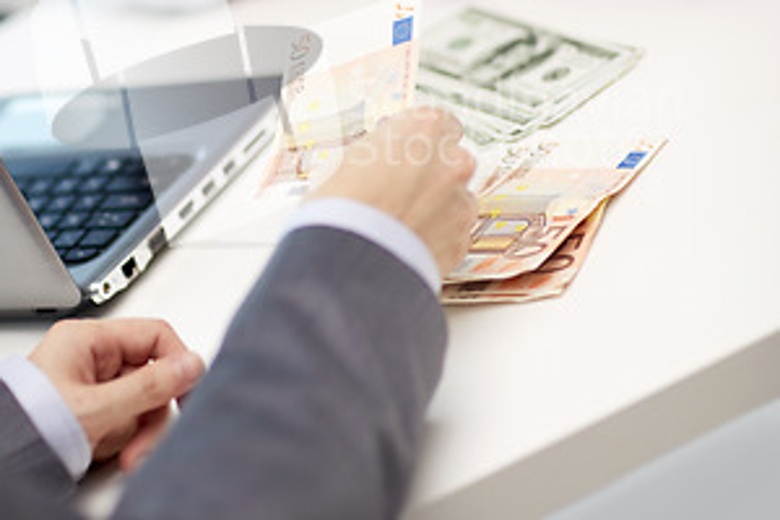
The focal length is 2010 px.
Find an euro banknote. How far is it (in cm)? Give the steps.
Pixel: (544, 198)
Edges: (448, 276), (661, 139)
Size in pixels = √((661 − 448)² + (276 − 139)²) = 253 px
Real size ≈ 11.3 cm
Distance = focal length × real size ÷ size in pixels = 2010 × 11.3 ÷ 253 = 89.8 cm
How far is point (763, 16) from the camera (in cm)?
98.4
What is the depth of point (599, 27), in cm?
103.4
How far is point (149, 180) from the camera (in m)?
0.992
